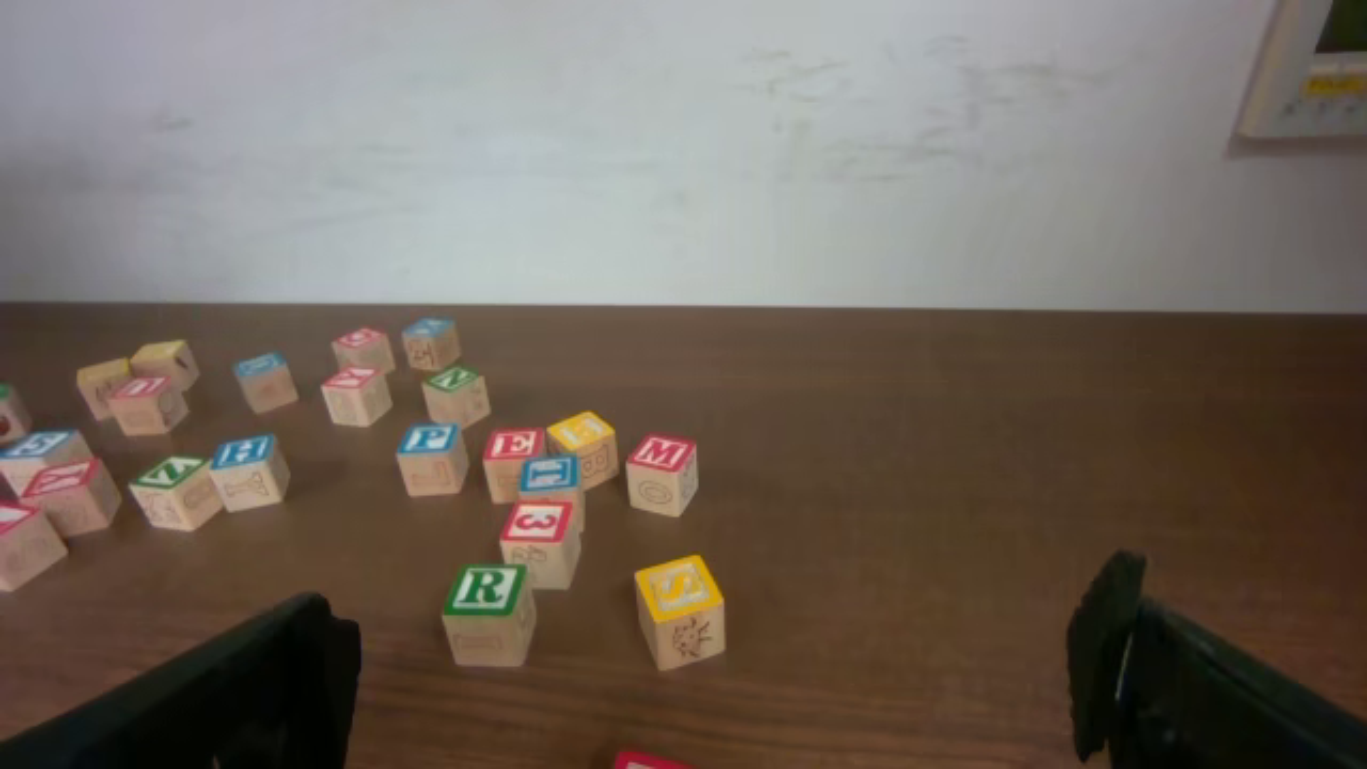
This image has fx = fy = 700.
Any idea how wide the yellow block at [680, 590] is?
Around 0.030 m, I'd say.
